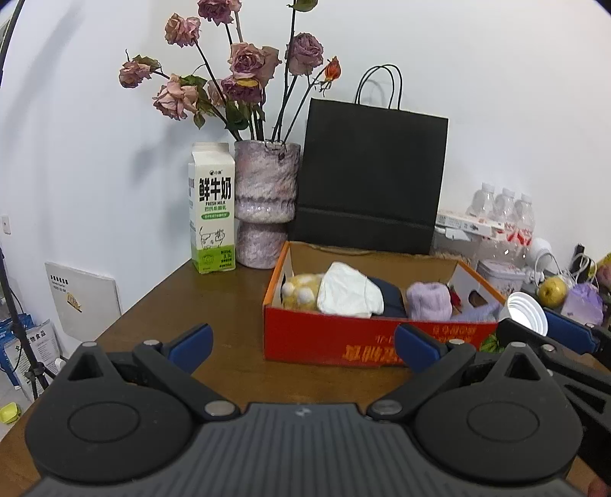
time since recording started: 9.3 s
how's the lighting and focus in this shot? it's evenly lit and mostly sharp, with soft shadows on the wall.
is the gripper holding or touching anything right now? no, nothing
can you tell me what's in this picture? a robot gripper faces a brown table with a red open box of soft items, a milk carton, a vase of dried-looking flowers and a black paper bag against a white wall.
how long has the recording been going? 9.3 s
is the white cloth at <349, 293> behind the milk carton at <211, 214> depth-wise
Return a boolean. false
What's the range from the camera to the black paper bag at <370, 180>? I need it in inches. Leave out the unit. 18.9
